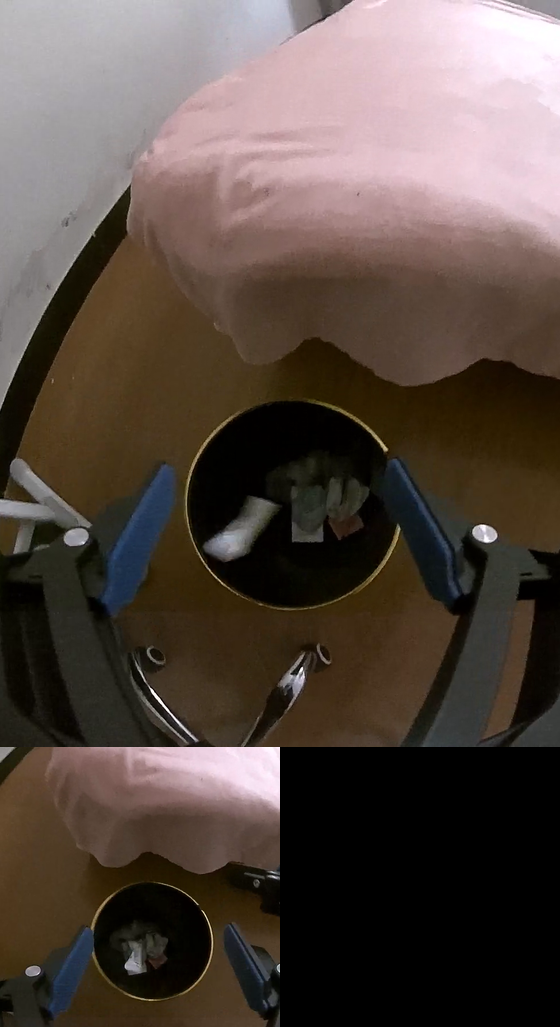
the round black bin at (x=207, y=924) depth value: 426 mm.
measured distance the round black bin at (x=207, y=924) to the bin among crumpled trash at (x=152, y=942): 217 mm.
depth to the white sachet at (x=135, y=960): 573 mm.
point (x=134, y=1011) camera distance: 547 mm.
